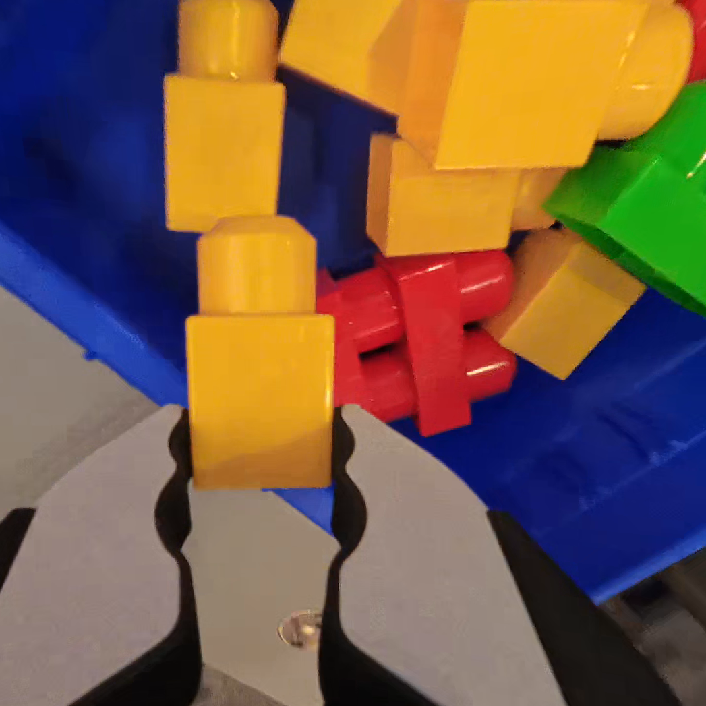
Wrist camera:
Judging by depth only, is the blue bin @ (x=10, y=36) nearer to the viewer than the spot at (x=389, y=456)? No.
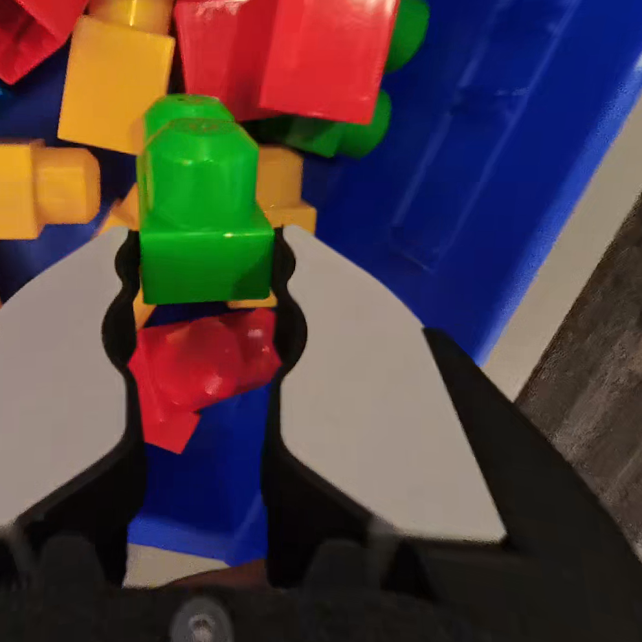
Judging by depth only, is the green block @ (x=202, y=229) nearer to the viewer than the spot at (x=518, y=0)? Yes.
